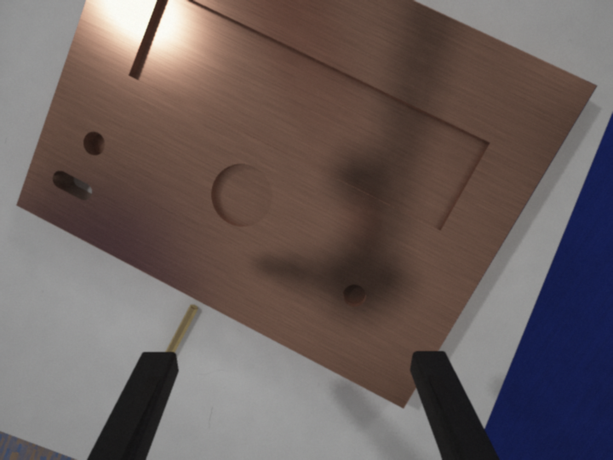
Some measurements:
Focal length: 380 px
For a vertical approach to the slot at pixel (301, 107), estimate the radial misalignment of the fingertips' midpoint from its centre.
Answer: 8.4cm.
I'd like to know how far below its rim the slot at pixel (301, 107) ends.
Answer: 0.4cm.
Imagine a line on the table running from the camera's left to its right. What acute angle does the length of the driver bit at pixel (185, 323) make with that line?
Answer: 61°.
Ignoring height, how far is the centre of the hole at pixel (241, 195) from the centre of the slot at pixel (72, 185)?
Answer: 8.2cm.
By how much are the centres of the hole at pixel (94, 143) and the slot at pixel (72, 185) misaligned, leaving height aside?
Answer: 2.3cm.
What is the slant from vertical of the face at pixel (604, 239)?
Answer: 90°.
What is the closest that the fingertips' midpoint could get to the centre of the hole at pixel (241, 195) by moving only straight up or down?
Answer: 5.7cm.
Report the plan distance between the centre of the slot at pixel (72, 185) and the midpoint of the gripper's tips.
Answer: 12.6cm.
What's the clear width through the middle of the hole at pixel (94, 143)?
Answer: 1.1cm.
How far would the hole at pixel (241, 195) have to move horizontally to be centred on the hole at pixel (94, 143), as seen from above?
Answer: 7.3cm.
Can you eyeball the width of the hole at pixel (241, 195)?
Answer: 2.8cm.
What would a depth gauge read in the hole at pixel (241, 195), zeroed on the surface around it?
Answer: 0.5cm.
